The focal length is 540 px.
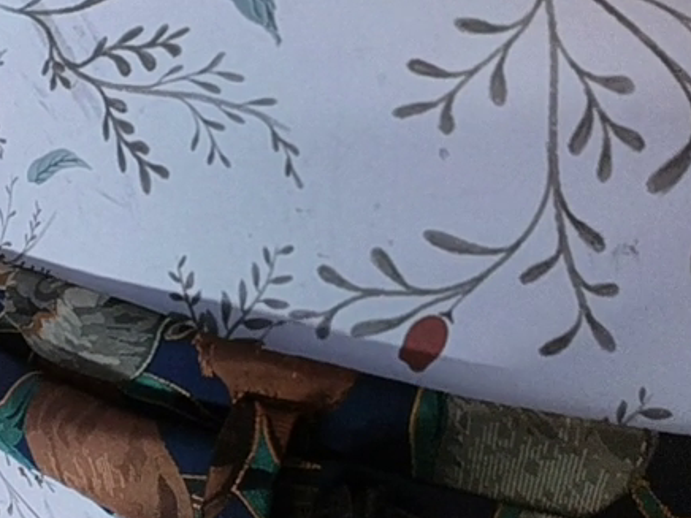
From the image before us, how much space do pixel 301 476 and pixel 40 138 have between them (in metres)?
0.104

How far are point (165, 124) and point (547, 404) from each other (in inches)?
3.67

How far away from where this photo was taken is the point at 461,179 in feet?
0.292

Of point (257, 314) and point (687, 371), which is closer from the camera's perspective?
point (687, 371)

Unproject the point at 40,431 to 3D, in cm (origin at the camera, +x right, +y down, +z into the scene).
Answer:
(-7.3, 4.3, 11.2)

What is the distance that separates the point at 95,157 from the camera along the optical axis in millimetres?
115

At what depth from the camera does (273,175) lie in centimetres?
10.1

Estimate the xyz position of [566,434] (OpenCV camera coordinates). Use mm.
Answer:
(38, 31, 85)

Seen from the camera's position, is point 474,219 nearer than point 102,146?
Yes

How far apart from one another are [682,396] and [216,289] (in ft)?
0.299

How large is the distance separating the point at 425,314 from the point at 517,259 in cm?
1.9

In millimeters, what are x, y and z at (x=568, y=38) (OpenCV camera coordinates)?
(37, -36, 80)

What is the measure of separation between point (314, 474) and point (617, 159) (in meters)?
0.076

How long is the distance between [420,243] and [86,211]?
7.9 centimetres

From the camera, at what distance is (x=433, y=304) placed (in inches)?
3.67

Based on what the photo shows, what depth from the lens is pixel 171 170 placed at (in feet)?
0.355

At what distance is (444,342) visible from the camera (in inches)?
3.68

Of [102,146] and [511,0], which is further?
[102,146]

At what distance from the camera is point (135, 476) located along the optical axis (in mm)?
105

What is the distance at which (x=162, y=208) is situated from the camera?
0.362ft

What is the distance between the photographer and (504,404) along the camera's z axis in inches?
3.58
